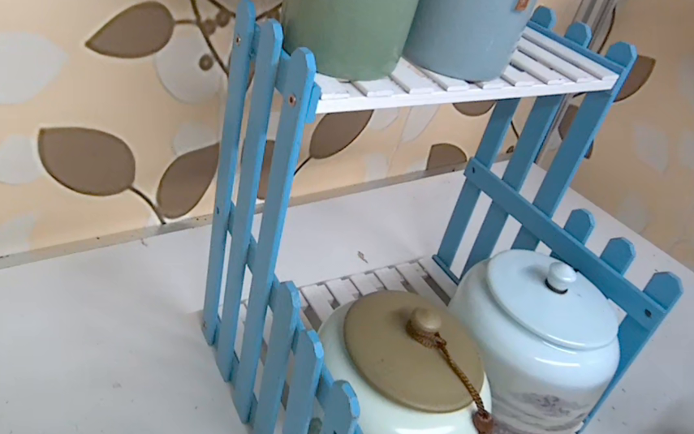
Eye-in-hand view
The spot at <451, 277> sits 25in from the camera.
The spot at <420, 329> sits 15in from the camera.
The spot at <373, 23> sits 12in from the camera.
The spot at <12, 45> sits 17in from the camera.
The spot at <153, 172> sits 23in from the camera.
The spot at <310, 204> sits 28in from the camera.
